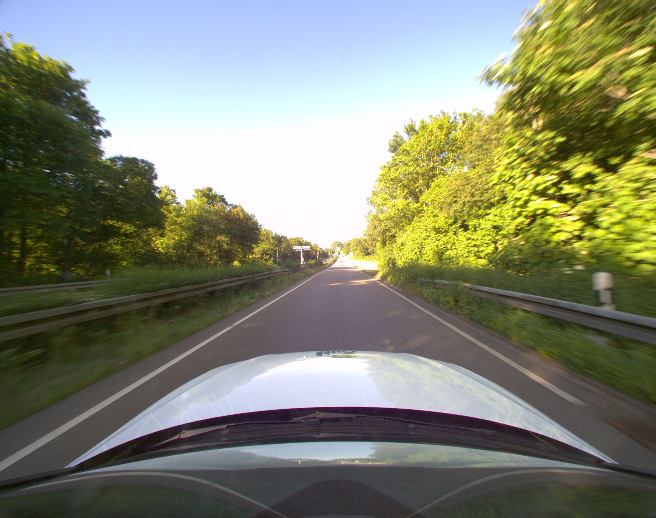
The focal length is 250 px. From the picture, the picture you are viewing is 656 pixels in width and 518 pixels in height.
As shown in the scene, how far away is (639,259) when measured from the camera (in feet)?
15.2

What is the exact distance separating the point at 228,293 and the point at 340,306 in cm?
411

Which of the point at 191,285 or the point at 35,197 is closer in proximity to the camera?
the point at 191,285

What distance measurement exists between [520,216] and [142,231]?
26200 mm

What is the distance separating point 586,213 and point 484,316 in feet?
12.1

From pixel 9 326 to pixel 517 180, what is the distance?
408 inches

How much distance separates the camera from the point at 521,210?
23.0 feet

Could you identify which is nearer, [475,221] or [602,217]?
[602,217]

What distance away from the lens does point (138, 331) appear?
4866 millimetres

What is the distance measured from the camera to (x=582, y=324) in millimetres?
3572

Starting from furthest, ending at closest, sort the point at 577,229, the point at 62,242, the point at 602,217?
the point at 62,242
the point at 577,229
the point at 602,217

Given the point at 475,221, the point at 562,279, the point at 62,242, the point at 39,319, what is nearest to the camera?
the point at 39,319

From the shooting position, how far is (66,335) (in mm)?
3858

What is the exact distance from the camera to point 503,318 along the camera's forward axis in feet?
15.7

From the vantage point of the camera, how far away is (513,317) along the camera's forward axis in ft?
16.1

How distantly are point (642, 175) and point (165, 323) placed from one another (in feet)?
33.7

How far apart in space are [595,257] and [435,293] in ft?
13.1

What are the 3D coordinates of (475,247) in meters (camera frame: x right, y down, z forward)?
(6.61, -0.45, 11.34)

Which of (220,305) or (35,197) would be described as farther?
(35,197)

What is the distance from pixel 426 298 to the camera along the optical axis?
28.7ft

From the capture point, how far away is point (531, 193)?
667 cm

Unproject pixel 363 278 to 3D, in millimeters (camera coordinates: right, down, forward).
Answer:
(2653, 1729, 20991)

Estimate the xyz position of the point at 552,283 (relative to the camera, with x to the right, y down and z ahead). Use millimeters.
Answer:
(4210, 496, 4688)
